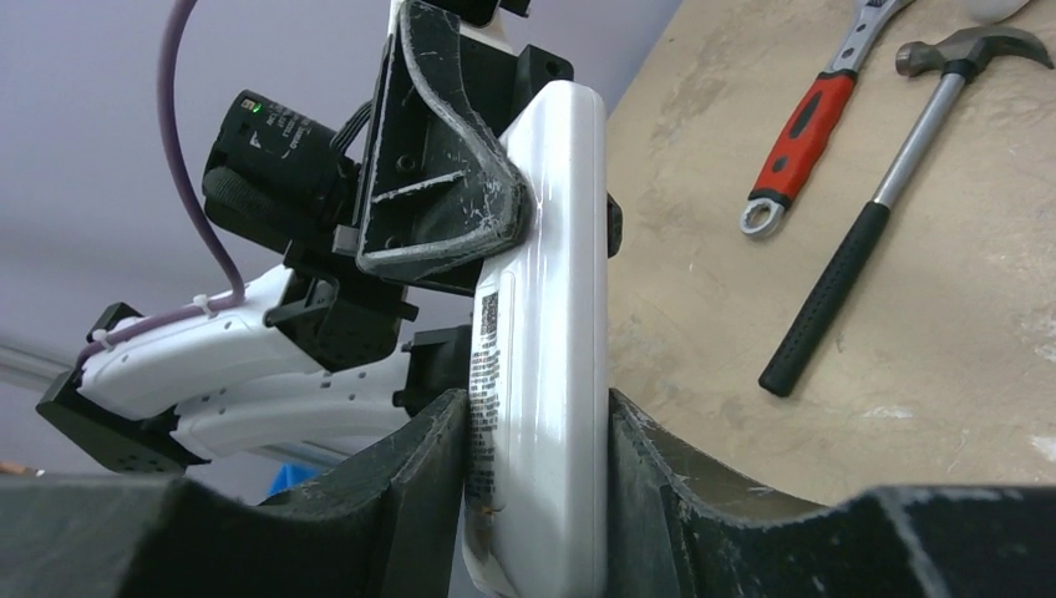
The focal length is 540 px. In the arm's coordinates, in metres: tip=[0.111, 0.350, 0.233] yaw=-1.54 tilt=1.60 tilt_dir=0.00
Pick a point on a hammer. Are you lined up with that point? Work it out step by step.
Hammer: at (961, 55)
Going straight down, the gripper lands at: (900, 575)
Gap right in the image ≈ 0.163 m
Gap up in the image ≈ 0.234 m
Image right, in the arm's axes = (cos(yaw), sin(yaw)) = (cos(-1.54), sin(-1.54)) = (0.031, -1.000)
Image up, in the arm's axes = (-sin(yaw), cos(yaw)) = (1.000, 0.031)
Move = gap right × image right + gap up × image up = 0.163 × (0.031, -1.000) + 0.234 × (1.000, 0.031) = (0.239, -0.156) m
Target = tip + move = (0.111, 0.350) + (0.239, -0.156) = (0.350, 0.194) m
Length of the move = √(0.239² + (-0.156)²) = 0.285 m
Lined up (within 0.02 m)? 0.285 ≥ 0.02, so no
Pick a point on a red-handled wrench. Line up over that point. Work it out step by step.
Red-handled wrench: at (801, 143)
Going straight down, the gripper lands at: (900, 575)
Gap right in the image ≈ 0.071 m (as if seen from straight overhead; perspective puts the point's pixel left of the landing spot)
Gap up in the image ≈ 0.265 m
Image right, in the arm's axes = (cos(yaw), sin(yaw)) = (cos(-1.54), sin(-1.54)) = (0.031, -1.000)
Image up, in the arm's axes = (-sin(yaw), cos(yaw)) = (1.000, 0.031)
Move = gap right × image right + gap up × image up = 0.071 × (0.031, -1.000) + 0.265 × (1.000, 0.031) = (0.267, -0.063) m
Target = tip + move = (0.111, 0.350) + (0.267, -0.063) = (0.378, 0.287) m
Length of the move = √(0.267² + (-0.063)²) = 0.274 m
Lined up already (within 0.02 m)? 0.274 ≥ 0.02, so no
